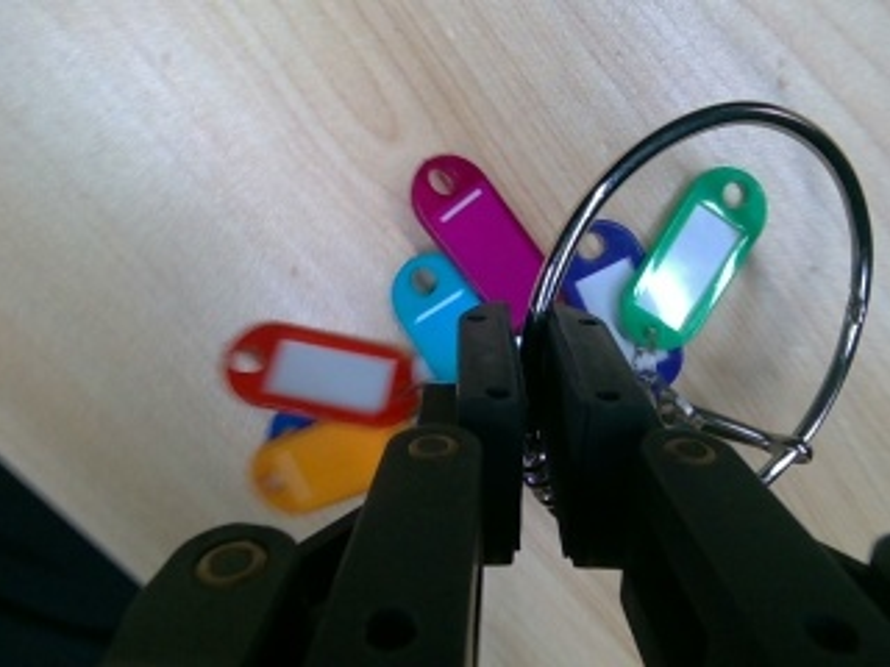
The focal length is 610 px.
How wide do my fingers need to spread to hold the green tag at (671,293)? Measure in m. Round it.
Maybe 0.02 m.
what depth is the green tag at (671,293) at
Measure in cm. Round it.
Somewhere near 15 cm.
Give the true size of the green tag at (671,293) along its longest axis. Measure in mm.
I'd guess 49 mm.
